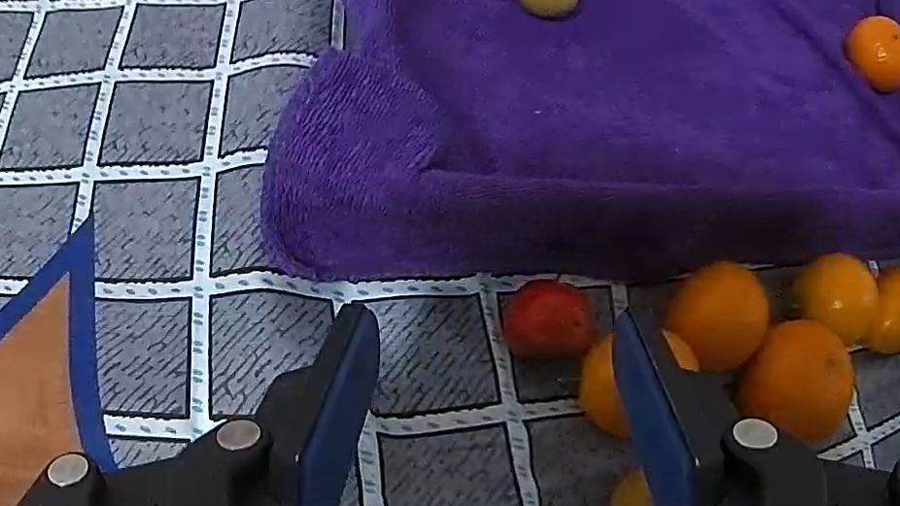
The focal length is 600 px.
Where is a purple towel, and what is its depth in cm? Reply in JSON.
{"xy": [662, 78], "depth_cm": 23.4}
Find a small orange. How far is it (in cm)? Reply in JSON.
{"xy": [881, 50], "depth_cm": 26.1}
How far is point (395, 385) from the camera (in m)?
0.149
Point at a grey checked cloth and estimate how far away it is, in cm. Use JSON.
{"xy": [20, 175], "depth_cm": 14.9}
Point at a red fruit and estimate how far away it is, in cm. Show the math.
Position in the image: (547, 318)
Opposite edges: (501, 319), (595, 319)
Size in the image = 595 - 501 = 94 px
Physical size ≈ 2.5 cm
Depth = focal length × physical size / size in the image = 600 × 2.5 / 94 = 16.0 cm
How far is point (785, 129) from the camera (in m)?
0.239
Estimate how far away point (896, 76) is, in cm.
26.3
